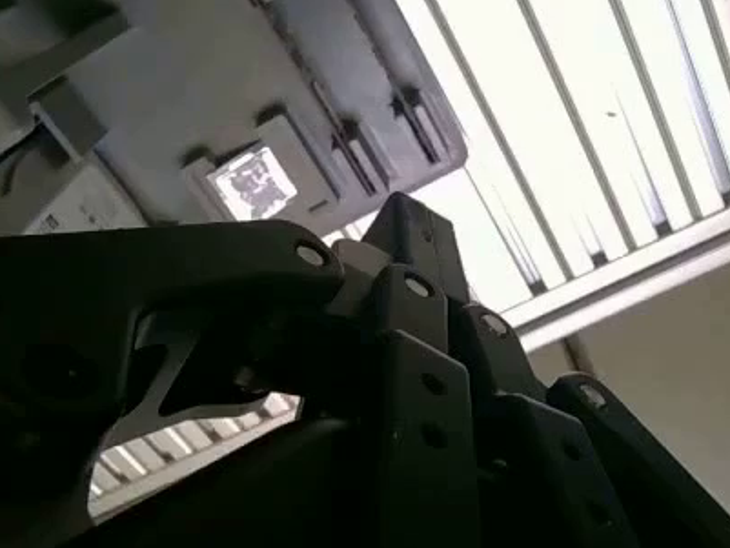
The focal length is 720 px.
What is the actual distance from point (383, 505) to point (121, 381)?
2.9 centimetres

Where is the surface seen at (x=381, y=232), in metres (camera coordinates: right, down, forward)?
(0.004, -0.009, 0.151)

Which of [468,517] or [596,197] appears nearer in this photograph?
[468,517]

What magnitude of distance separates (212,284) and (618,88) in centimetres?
32.7

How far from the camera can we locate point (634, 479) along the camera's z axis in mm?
100

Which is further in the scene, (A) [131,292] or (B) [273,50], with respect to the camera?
(B) [273,50]

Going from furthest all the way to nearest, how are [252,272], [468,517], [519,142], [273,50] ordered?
[519,142]
[273,50]
[252,272]
[468,517]

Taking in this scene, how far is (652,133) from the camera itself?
1.247 feet

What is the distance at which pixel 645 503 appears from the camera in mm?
97

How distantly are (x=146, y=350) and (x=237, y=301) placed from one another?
0.014m

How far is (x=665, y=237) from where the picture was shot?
16.17 inches

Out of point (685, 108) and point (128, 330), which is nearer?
point (128, 330)

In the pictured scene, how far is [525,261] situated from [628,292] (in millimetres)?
67

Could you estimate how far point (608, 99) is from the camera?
0.370 meters

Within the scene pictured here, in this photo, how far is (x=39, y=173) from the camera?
328 mm

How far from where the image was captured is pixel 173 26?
0.346 m

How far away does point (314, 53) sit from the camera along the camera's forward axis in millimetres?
351

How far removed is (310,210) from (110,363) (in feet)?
1.036

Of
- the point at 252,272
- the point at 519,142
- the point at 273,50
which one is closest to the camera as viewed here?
the point at 252,272

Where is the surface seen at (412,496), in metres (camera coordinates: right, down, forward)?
(0.005, 0.022, 0.071)

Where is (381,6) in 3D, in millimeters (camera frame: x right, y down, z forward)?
(8, -128, 341)

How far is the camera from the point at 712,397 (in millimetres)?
964

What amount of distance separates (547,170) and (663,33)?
3.54 inches
